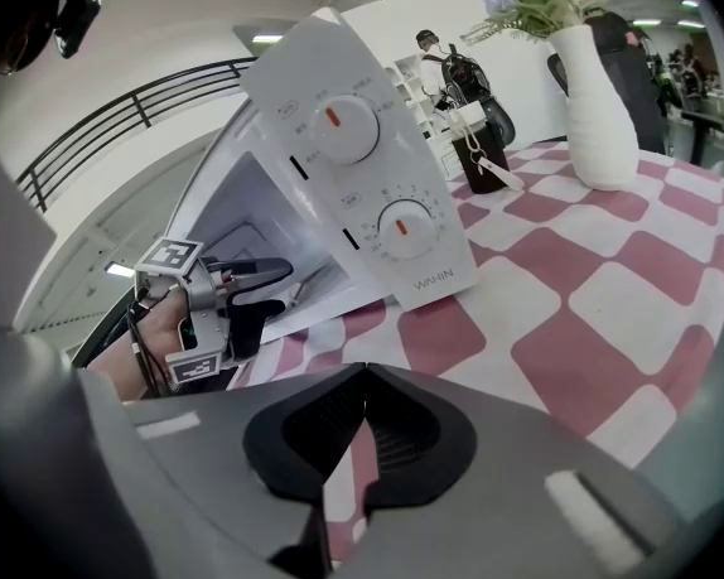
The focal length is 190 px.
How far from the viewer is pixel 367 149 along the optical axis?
9.2 centimetres

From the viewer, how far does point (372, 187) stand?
11.6 cm

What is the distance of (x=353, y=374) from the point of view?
0.097m

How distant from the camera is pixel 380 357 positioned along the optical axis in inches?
7.35

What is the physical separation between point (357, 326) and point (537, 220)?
0.261 meters

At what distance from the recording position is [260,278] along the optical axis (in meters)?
0.219

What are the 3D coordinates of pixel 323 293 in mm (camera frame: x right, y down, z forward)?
(-53, 5, 259)

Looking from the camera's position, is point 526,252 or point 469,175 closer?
point 526,252

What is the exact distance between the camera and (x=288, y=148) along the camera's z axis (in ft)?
0.338

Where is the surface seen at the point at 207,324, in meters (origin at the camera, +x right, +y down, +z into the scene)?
(-0.156, 0.037, 0.164)

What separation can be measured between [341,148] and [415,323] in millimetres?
165

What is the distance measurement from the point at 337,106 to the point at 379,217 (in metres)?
0.074

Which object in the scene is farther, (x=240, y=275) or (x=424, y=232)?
(x=240, y=275)

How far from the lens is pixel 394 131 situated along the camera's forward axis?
0.300 ft

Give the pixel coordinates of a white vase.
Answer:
(598,96)

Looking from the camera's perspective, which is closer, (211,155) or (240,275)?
(211,155)

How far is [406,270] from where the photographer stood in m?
0.156

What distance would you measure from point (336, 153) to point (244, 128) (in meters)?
0.107
